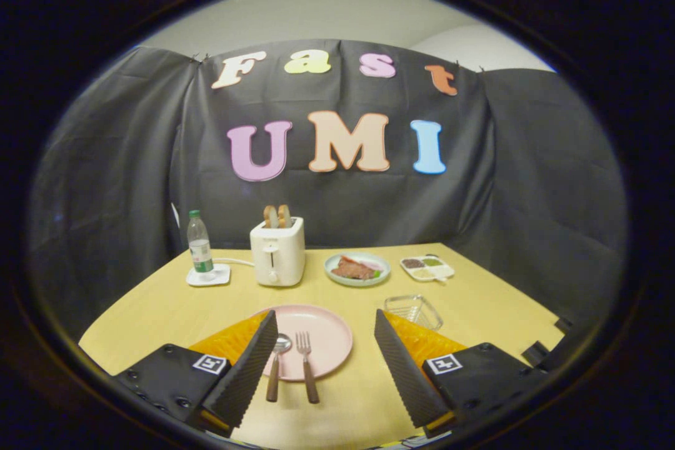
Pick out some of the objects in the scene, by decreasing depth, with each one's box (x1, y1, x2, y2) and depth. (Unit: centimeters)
- colorful decorative letter: [411, 120, 446, 174]; 83.5 cm
- colorful decorative letter: [227, 121, 292, 181]; 80.4 cm
- colorful decorative letter: [308, 111, 389, 172]; 78.5 cm
- white divided tray: [399, 255, 455, 281]; 60.6 cm
- plate of meat: [324, 252, 391, 287]; 57.5 cm
- bread slice: [278, 204, 292, 228]; 57.4 cm
- bread slice: [264, 205, 279, 228]; 56.7 cm
- white toaster: [250, 217, 305, 286]; 49.3 cm
- plastic bottle: [187, 210, 213, 272]; 48.5 cm
- pink plate: [263, 304, 352, 381]; 33.9 cm
- fork: [296, 332, 319, 404]; 32.1 cm

